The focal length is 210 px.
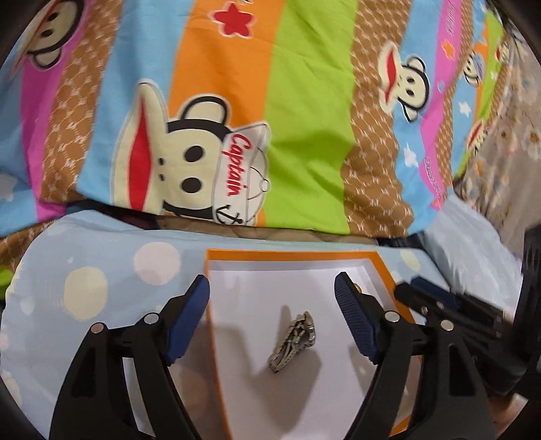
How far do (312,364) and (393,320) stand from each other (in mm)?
115

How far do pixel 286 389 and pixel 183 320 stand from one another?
0.372 feet

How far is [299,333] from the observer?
6.23 inches

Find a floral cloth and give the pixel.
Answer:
[507,142]

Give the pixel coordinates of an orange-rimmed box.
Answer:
(291, 255)

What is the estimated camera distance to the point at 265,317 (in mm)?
167

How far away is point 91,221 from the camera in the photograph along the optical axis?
0.614ft

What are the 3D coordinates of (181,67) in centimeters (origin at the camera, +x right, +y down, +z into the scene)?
(-10.5, -17.8, 17.9)

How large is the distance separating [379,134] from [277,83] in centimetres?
21.2

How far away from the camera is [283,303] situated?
0.601 feet

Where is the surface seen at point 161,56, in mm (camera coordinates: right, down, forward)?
(-126, -188, 160)

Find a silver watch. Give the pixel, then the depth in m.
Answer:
(295, 336), 0.156 m

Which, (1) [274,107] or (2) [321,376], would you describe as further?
(1) [274,107]

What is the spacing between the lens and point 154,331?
0.063 m

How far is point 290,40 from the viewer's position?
230 millimetres

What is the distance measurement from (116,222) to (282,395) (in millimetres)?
266

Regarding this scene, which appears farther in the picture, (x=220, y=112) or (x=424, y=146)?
(x=424, y=146)

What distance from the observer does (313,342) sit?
157 millimetres

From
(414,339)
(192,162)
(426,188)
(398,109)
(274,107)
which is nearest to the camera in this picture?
(414,339)

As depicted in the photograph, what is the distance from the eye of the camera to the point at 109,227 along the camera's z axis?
0.201 metres
